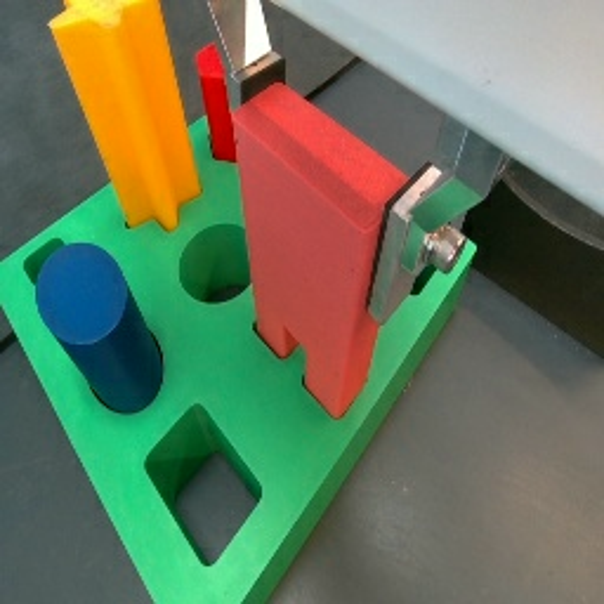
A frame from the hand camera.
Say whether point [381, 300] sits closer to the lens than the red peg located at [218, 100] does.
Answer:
Yes
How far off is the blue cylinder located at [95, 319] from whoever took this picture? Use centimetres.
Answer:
15.7 centimetres
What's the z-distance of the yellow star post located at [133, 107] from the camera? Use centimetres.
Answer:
20.1 centimetres
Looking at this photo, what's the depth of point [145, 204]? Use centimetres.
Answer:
24.9 centimetres
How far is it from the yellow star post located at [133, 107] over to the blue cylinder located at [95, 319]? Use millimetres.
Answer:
96 millimetres
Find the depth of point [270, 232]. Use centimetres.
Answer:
15.3 centimetres
